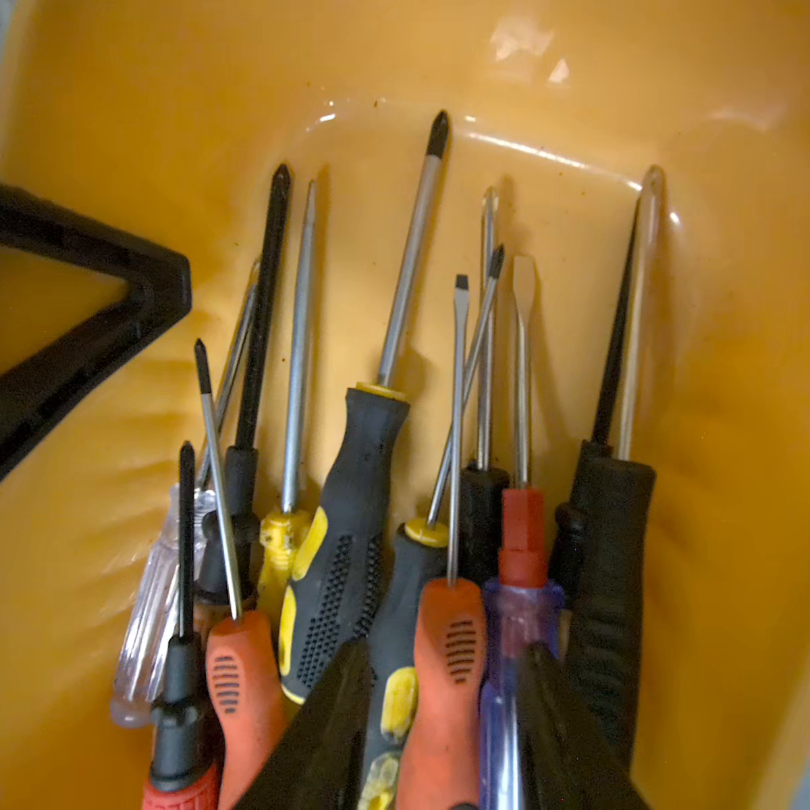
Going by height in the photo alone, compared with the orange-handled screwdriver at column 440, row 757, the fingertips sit higher.
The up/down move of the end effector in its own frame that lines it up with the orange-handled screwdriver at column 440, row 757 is 3.1 centimeters down.
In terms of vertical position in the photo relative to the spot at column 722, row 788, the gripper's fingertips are further up.
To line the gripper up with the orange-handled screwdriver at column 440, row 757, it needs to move 0.3 centimeters right.
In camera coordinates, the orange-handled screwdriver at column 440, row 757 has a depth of 10.9 centimeters.
